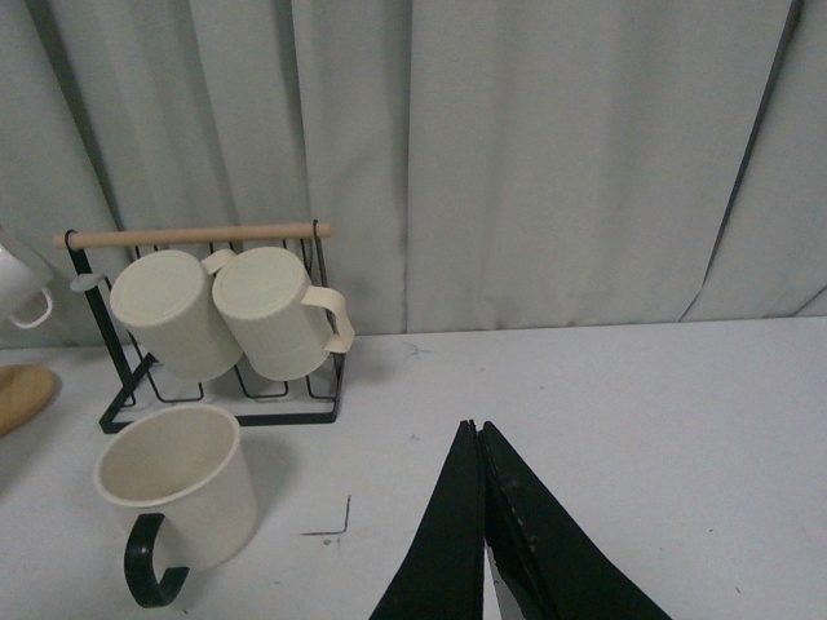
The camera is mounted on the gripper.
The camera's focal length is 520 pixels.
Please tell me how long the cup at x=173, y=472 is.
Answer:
It's 11.6 cm long.
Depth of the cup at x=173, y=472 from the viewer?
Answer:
Approximately 40.0 cm.
